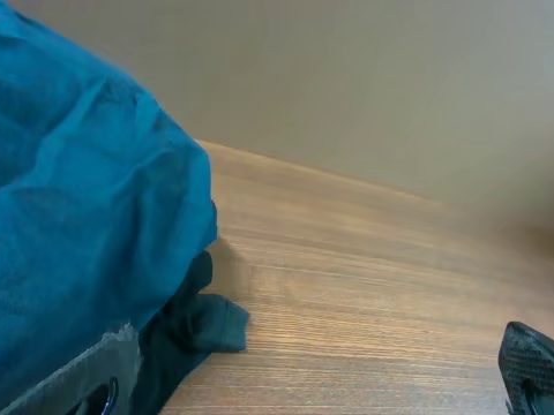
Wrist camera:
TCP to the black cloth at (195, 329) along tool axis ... 13.4cm
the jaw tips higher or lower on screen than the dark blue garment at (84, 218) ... lower
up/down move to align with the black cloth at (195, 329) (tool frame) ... down: 12.6cm
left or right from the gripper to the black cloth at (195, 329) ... left
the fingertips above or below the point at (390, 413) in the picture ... above
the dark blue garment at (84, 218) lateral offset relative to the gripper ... left: 11.0cm
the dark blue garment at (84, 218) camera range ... 17.2cm
